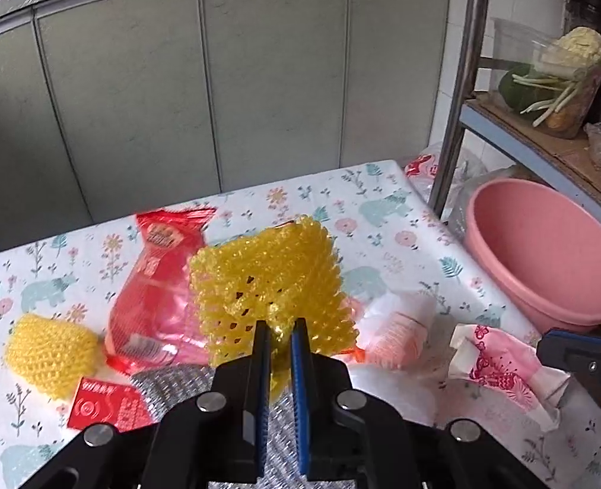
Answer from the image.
Measured from the camera, the spot at x=381, y=423 is 7cm away.
The picture puts the spot at x=543, y=177 at a depth of 47cm.
The distance from the camera to the spot at x=16, y=276 is 29cm.
distance from the spot at x=381, y=423 to the spot at x=543, y=177 is roughly 56cm
Along the camera's viewing axis, the spot at x=594, y=201 is 39cm out.
The distance from the spot at x=594, y=201 to the spot at x=331, y=110 is 80cm.
